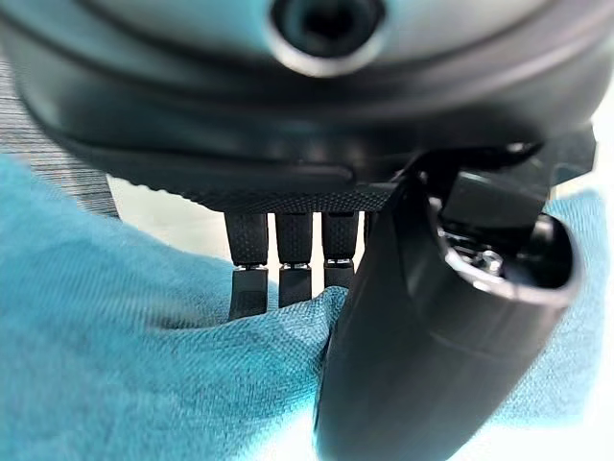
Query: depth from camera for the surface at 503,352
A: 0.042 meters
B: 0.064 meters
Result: B
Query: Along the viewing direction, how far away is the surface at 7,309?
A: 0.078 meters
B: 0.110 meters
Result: B
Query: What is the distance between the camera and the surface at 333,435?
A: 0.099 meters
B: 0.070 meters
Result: A
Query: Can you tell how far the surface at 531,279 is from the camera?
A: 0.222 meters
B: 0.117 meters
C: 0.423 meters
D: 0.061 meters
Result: D
